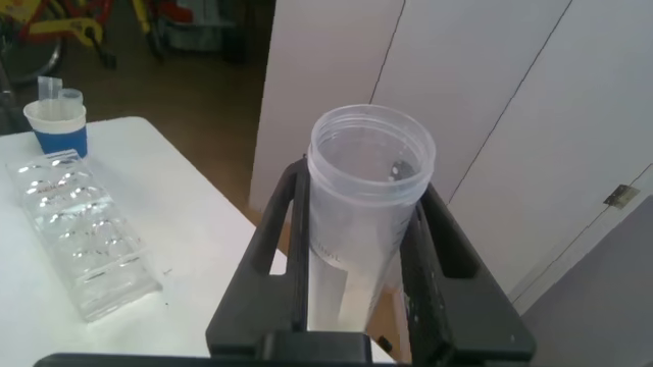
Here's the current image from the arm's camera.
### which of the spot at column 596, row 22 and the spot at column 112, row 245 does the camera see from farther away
spot at column 596, row 22

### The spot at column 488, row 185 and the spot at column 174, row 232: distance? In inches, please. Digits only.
30.9

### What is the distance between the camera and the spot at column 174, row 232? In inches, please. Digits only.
19.5

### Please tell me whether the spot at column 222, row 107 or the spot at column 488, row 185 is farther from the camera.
spot at column 222, row 107

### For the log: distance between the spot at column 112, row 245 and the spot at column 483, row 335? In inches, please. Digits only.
17.0

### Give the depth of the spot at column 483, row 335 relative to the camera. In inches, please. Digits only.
2.5

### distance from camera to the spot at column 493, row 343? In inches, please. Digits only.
2.5

